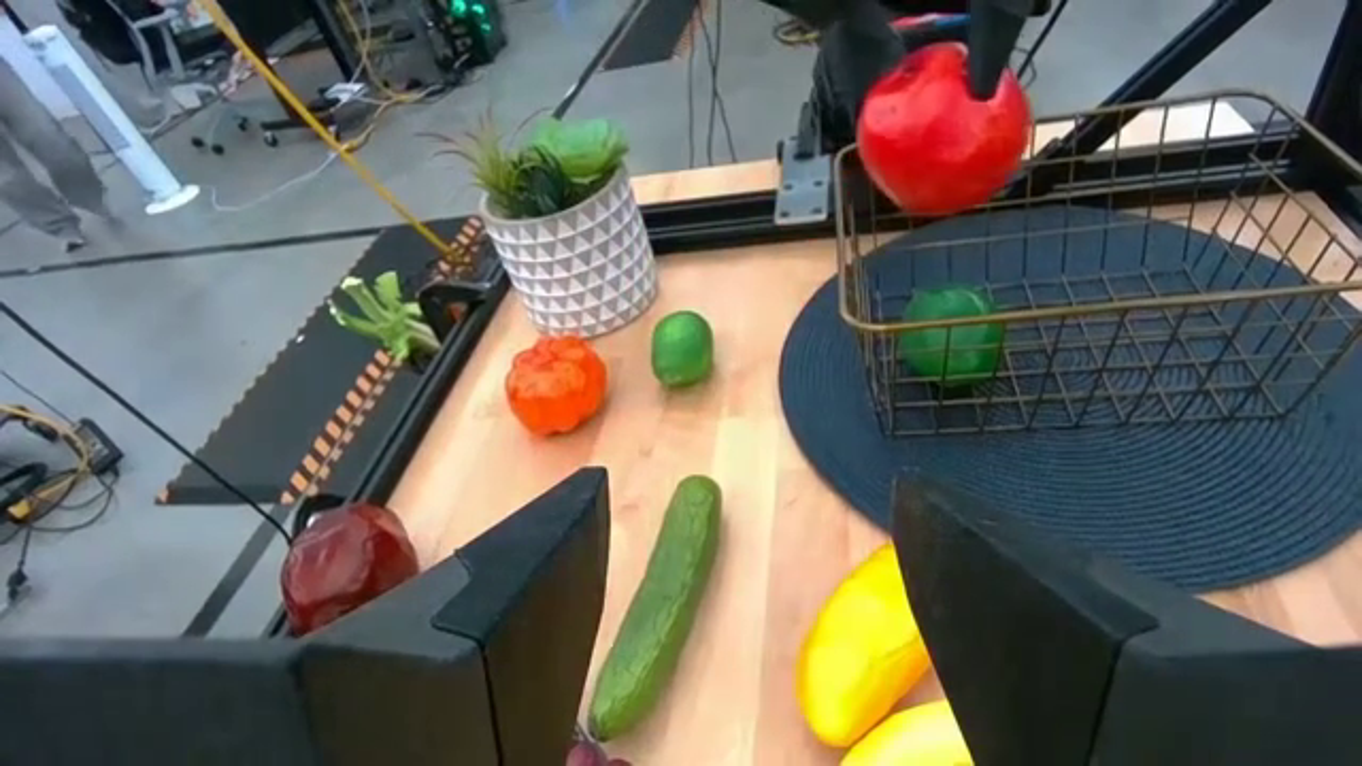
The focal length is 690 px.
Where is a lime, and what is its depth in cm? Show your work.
Location: (684, 337)
Edge pixels: (682, 311), (682, 386)
Size in the image = 386 − 311 = 75 px
Actual size ≈ 5.8 cm
Distance = focal length × actual size / size in the image = 690 × 5.8 / 75 = 53.4 cm
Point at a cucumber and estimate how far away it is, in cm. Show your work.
Location: (645, 652)
Edge pixels: (633, 600), (690, 624)
Size in the image = √((690 − 633)² + (624 − 600)²) = 62 px
Actual size ≈ 3.4 cm
Distance = focal length × actual size / size in the image = 690 × 3.4 / 62 = 37.8 cm
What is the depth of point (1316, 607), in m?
0.334
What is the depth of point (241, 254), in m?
3.175
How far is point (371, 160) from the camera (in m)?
3.736
